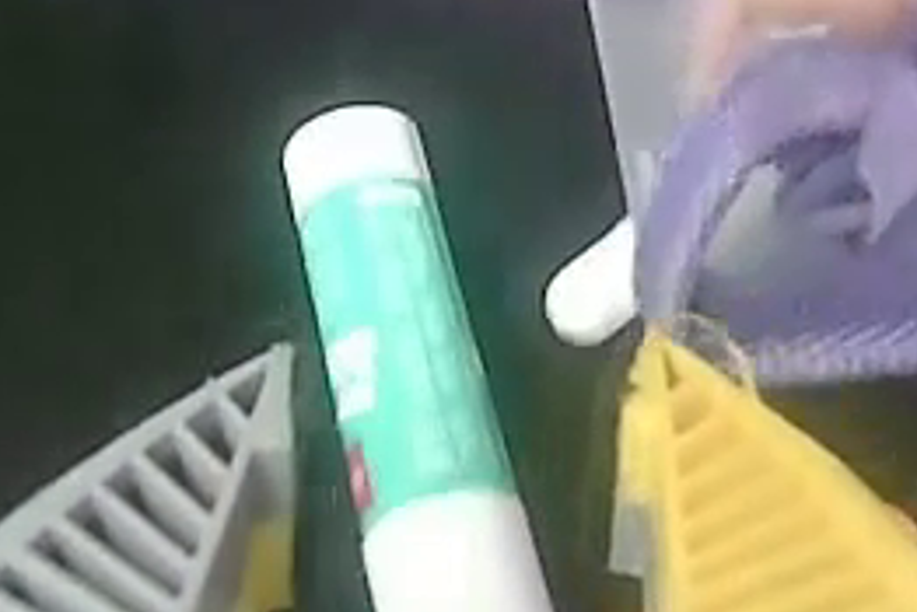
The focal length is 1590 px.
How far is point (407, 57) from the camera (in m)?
0.260
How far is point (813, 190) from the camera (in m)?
0.131
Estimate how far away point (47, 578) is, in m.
0.100
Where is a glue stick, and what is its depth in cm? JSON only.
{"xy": [453, 571], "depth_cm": 18.7}
